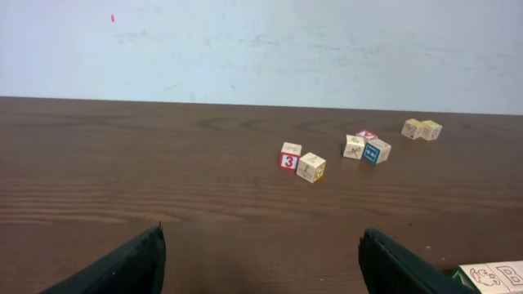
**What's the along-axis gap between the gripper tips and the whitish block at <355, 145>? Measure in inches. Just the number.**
13.0

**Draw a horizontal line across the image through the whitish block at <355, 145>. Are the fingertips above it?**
no

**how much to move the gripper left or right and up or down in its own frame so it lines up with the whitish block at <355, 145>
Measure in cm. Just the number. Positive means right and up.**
(15.3, -12.0)

